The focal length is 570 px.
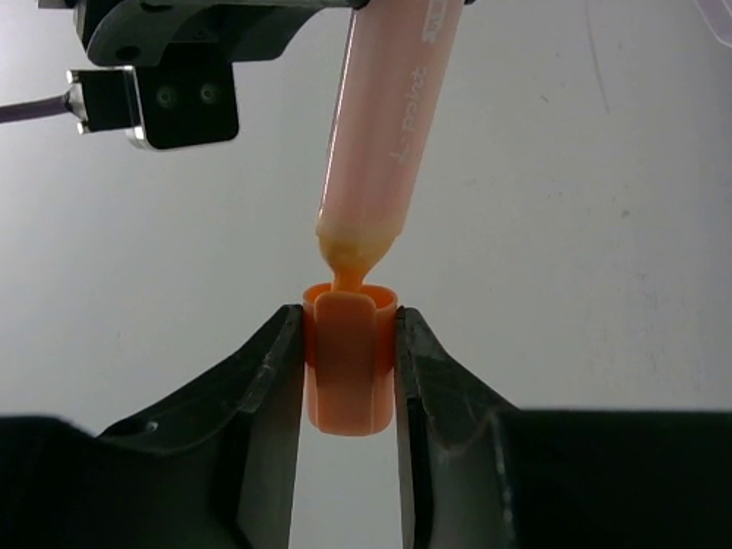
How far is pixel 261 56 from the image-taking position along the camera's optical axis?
20.2cm

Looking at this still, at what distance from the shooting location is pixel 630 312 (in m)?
0.639

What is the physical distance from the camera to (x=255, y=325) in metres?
0.762

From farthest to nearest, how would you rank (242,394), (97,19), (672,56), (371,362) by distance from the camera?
(672,56) → (97,19) → (371,362) → (242,394)

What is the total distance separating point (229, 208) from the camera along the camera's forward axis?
80.9 centimetres

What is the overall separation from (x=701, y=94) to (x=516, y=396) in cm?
41.2

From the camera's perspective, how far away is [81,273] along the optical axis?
88.1cm

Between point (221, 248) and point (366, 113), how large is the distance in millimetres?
721

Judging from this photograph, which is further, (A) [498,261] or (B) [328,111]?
(B) [328,111]

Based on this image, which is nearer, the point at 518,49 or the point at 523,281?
the point at 523,281

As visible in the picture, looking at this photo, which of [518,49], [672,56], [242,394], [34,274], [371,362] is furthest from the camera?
[34,274]

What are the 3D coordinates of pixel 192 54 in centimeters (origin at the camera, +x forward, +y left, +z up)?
(21.8, 6.7, 8.5)

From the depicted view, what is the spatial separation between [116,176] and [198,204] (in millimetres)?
168

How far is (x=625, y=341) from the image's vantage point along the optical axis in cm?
63.6

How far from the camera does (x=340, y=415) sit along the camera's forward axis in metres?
0.142

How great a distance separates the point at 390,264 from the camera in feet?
2.509

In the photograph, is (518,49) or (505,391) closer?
(505,391)

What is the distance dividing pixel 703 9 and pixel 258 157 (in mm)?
565

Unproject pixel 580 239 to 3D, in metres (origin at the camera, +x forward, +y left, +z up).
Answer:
(0.675, -0.255, 0.042)

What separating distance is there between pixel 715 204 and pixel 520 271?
0.737 ft

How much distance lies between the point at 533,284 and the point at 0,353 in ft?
2.687

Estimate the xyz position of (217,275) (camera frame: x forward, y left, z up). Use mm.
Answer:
(797, 207, -2)

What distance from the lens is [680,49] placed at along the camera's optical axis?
2.184 ft
